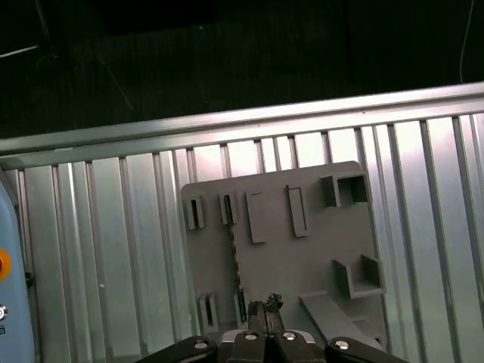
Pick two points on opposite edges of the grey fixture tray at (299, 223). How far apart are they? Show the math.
Real span ≈ 20.9 cm
Edges: (193, 278), (375, 252)
Span in pixels = √((375 − 193)² + (278 − 252)²) = 184 px
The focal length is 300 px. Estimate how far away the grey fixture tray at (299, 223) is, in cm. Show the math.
Distance = focal length × real span ÷ span in pixels = 300 × 20.9 ÷ 184 = 34.1 cm
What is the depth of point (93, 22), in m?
1.123
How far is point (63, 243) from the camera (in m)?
0.343
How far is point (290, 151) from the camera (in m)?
0.350
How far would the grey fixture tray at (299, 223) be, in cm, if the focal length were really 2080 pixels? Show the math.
Distance = focal length × real span ÷ span in pixels = 2080 × 20.9 ÷ 184 = 236.3 cm
